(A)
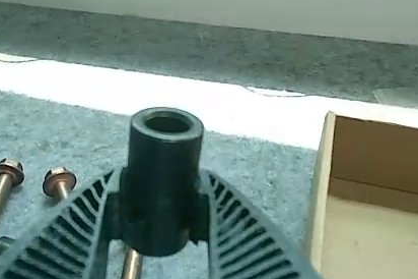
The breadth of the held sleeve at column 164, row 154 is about 0.7 inches.
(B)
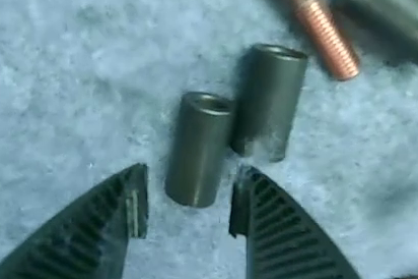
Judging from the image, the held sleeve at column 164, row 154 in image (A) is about 1.5 inches long.
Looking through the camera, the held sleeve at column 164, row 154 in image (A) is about 4.3 inches away.
